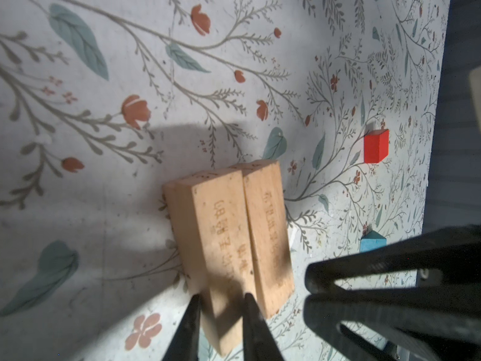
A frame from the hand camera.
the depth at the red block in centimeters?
23.0 cm
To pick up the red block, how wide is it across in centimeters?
2.9 cm
